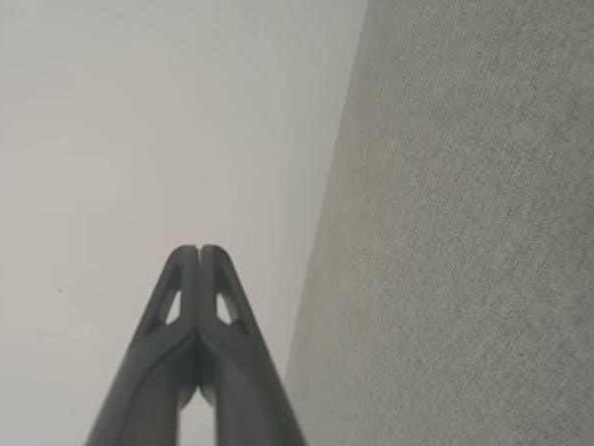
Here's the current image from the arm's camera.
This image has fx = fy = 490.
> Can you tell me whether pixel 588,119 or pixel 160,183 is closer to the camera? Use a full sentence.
Comparing pixel 588,119 and pixel 160,183, the smaller distance from the camera belongs to pixel 588,119.
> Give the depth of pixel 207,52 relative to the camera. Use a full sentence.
The photo places pixel 207,52 at a depth of 491 mm.
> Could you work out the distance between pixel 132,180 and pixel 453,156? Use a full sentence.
Measured point to point, pixel 132,180 and pixel 453,156 are 395 mm apart.
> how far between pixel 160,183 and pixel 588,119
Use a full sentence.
The distance separating pixel 160,183 and pixel 588,119 is roughly 454 mm.
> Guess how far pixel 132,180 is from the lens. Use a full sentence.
From the viewpoint of this photo, pixel 132,180 is 539 mm away.
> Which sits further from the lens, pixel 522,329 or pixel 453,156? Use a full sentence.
Between pixel 453,156 and pixel 522,329, the greater distance from the camera belongs to pixel 453,156.
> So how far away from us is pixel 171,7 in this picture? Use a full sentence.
Seen from the camera, pixel 171,7 lies at a depth of 461 mm.
